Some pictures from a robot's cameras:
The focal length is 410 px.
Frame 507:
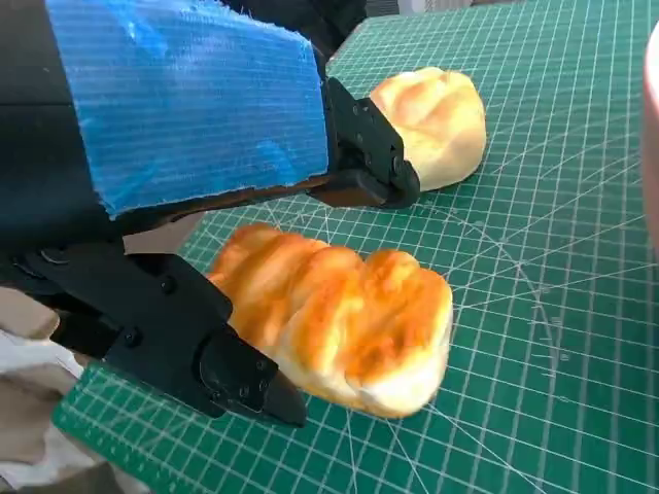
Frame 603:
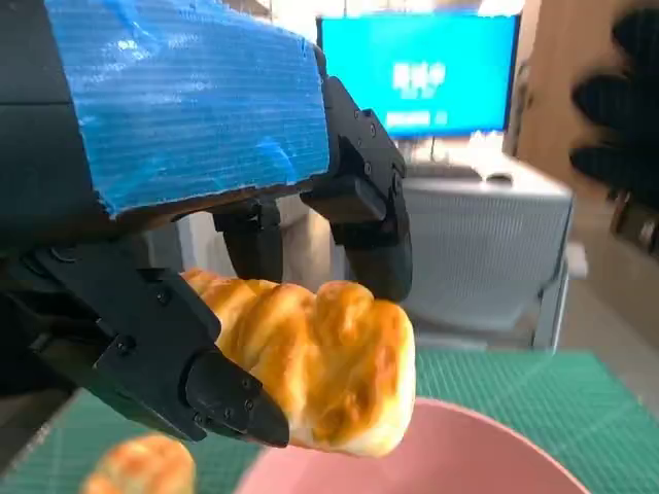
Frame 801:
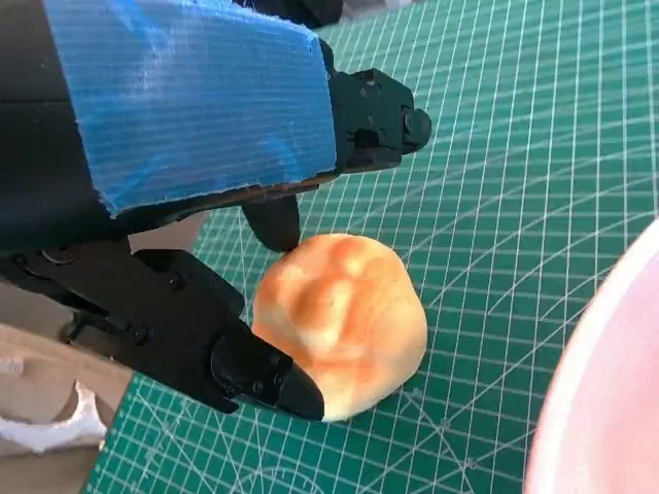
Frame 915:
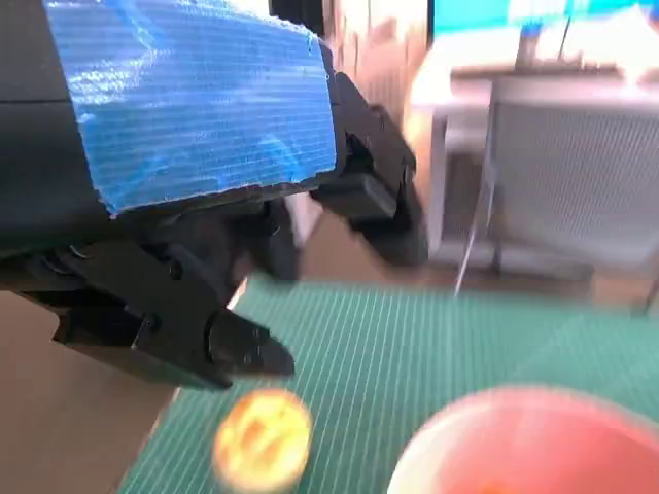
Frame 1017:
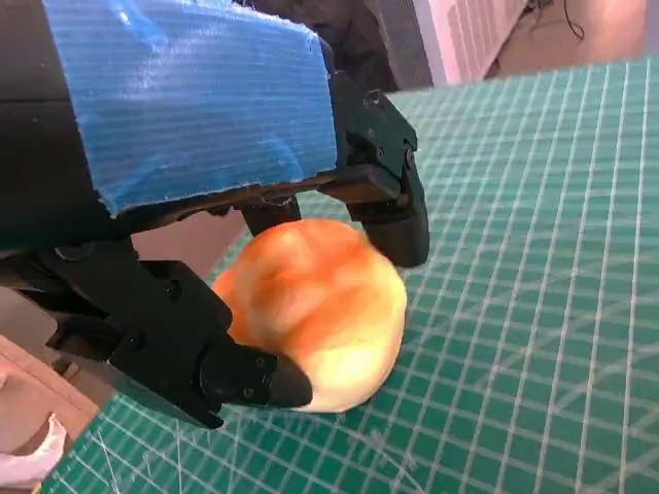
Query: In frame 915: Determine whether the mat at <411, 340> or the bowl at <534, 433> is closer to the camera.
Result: bowl
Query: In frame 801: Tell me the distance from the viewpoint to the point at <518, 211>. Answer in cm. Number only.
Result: 18
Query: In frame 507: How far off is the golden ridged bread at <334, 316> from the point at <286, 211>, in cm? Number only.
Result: 12
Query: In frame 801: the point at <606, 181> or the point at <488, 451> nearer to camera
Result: point at <488, 451>
